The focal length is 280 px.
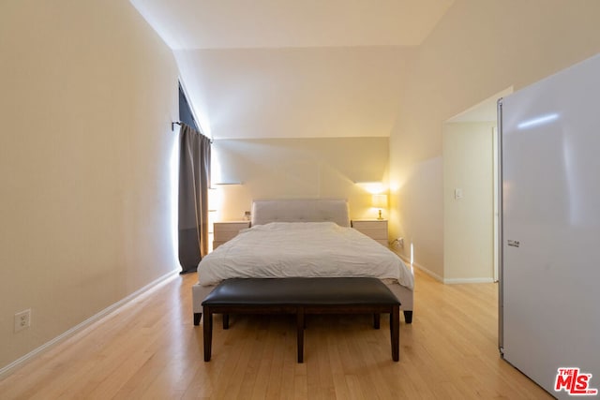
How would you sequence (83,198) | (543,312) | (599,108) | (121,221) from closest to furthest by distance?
1. (599,108)
2. (543,312)
3. (83,198)
4. (121,221)

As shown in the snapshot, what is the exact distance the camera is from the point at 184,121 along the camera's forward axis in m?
4.33

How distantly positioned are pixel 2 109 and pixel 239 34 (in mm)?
2469

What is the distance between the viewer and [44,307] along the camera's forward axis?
193 centimetres

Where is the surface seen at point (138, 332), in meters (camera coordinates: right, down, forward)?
(-1.29, 1.05, 2.22)

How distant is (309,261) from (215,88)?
10.9 ft

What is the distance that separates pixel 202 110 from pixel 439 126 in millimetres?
3599

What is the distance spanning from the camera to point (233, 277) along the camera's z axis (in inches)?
90.4

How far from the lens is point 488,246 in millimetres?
3324

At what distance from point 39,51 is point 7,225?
117 centimetres

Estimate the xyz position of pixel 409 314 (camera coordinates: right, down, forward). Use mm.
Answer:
(915, 958, 2328)

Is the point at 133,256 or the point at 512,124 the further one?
the point at 133,256

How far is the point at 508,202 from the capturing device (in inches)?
67.7

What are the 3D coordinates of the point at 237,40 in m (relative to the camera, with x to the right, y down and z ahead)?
(-0.79, -2.01, 3.51)

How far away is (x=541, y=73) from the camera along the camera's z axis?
2.01 meters

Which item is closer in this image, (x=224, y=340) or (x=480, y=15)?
(x=224, y=340)

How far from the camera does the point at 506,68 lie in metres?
2.35

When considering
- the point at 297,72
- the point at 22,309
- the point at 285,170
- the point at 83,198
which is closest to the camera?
the point at 22,309

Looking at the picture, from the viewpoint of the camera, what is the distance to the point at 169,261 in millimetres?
3654

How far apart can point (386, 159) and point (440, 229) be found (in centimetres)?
208

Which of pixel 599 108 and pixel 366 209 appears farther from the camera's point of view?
pixel 366 209

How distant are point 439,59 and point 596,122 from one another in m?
2.50

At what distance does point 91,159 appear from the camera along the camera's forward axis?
2352 millimetres
